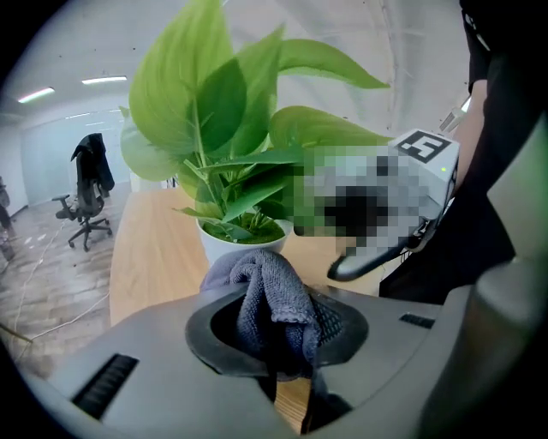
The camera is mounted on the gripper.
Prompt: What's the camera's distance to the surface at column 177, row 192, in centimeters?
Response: It's about 48.9 cm away.

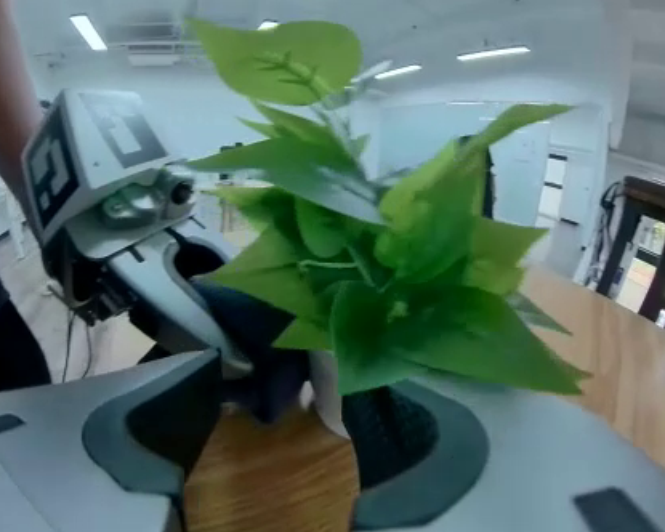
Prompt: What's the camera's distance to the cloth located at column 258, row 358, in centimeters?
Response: It's about 13.2 cm away.

